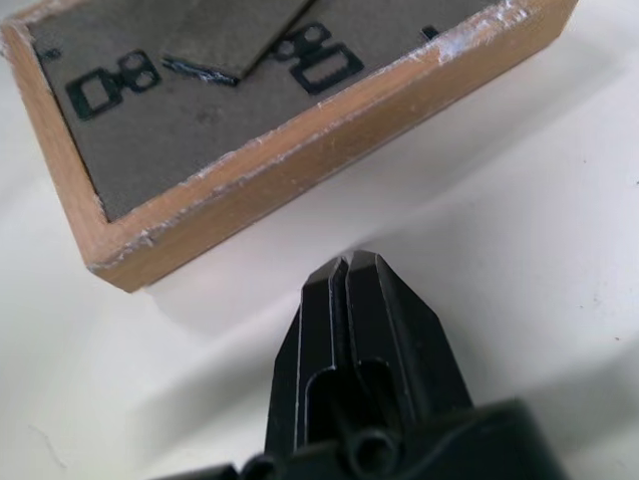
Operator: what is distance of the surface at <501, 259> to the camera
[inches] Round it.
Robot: That's 4in.
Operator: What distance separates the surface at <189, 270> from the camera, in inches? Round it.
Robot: Maybe 5in.
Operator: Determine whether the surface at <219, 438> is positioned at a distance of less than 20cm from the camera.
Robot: yep
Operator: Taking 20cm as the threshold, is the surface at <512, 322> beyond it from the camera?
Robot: nope
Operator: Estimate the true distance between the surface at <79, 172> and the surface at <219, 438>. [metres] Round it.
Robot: Roughly 0.08m.
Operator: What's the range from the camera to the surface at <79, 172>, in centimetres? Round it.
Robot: The camera is 11cm from the surface at <79, 172>.
